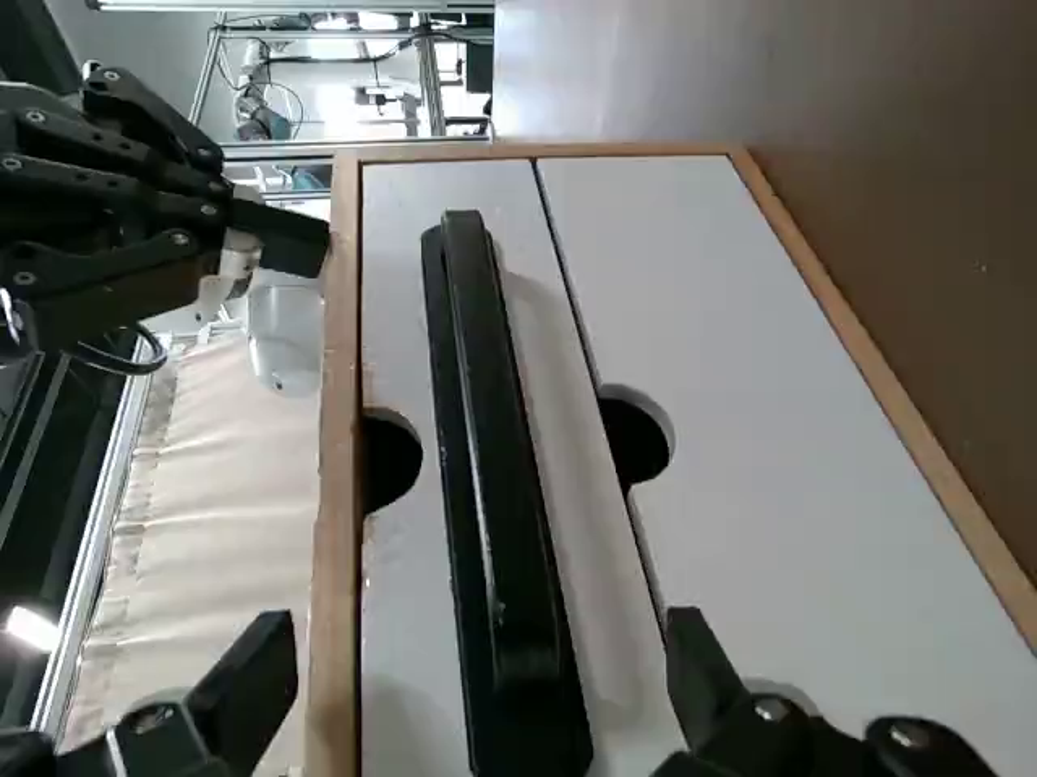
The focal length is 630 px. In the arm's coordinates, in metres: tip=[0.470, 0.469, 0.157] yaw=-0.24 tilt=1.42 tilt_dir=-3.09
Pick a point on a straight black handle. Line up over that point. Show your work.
Straight black handle: pixel (499, 488)
Spot straight below the gripper: (558, 602)
Error right in the picture ≈ -0.012 m
Error up in the picture ≈ 0.028 m
Picture right, in the arm's axes = (cos(yaw), sin(yaw)) = (cos(-0.24), sin(-0.24)) = (0.971, -0.238)
Picture up, in the arm's axes = (-sin(yaw), cos(yaw)) = (0.238, 0.971)
Move = error right * picture right + error up * picture up = -0.012 * (0.971, -0.238) + 0.028 * (0.238, 0.971) = (-0.005, 0.030) m
Goal = tip + move = (0.470, 0.469) + (-0.005, 0.030) = (0.465, 0.499) m
Length of the move = sqrt((-0.005)^2 + 0.030^2) = 0.030 m
Lined up to begin with (within 0.02 m)? 0.030 >= 0.02, so no
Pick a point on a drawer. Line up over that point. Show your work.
Drawer: pixel (472, 421)
Spot straight below the gripper: (558, 602)
Error right in the picture ≈ -0.030 m
Error up in the picture ≈ 0.038 m
Picture right, in the arm's axes = (cos(yaw), sin(yaw)) = (cos(-0.24), sin(-0.24)) = (0.971, -0.238)
Picture up, in the arm's axes = (-sin(yaw), cos(yaw)) = (0.238, 0.971)
Move = error right * picture right + error up * picture up = -0.030 * (0.971, -0.238) + 0.038 * (0.238, 0.971) = (-0.020, 0.044) m
Goal = tip + move = (0.470, 0.469) + (-0.020, 0.044) = (0.450, 0.513) m
Length of the move = sqrt((-0.020)^2 + 0.044^2) = 0.048 m
Lined up to begin with (within 0.02 m)? 0.048 >= 0.02, so no
